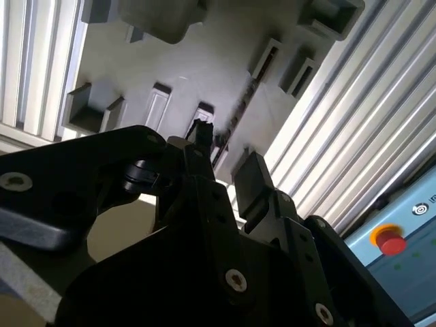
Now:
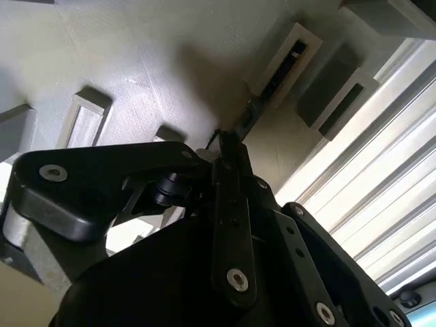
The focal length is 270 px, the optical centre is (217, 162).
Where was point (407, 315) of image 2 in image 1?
[380, 212]
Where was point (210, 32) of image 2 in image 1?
[218, 44]
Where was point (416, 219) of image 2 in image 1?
[373, 142]
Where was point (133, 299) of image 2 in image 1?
on the gripper
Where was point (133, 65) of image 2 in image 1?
[178, 70]
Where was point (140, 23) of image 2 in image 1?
[180, 46]
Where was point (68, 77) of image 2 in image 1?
[142, 82]
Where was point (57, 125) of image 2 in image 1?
[137, 112]
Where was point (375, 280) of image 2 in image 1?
[357, 194]
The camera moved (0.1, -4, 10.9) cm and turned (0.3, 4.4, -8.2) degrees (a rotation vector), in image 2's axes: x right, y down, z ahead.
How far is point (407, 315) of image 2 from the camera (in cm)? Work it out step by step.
Match in image 1: (380, 212)
Lens distortion: small
Without the rotation = (380, 212) rotated by (-0.3, -4.4, 8.2) degrees = (345, 232)
Shift in y = 232 − 315 = -83 px
Pixels from centre = 232 − 162 = 70 px
Depth = (focal length × move down − pixels from centre × move ahead) ÷ shift = (270 × (-4) − 70 × 10.9) ÷ (-83) = (-1080 − 763) ÷ (-83) = -1843 ÷ (-83) = 22.2 cm
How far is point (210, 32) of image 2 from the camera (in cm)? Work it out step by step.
Match in image 1: (218, 44)
Lens distortion: small
Without the rotation = (218, 44) rotated by (-0.3, -4.4, 8.2) degrees = (214, 46)
Shift in y = 46 − 32 = 14 px
Pixels from centre = 46 − 162 = -116 px
Depth = (focal length × move down − pixels from centre × move ahead) ÷ shift = (270 × (-4) − (-116) × 10.9) ÷ 14 = (-1080 − (-1264.4)) ÷ 14 = 184.4 ÷ 14 = 13.2 cm
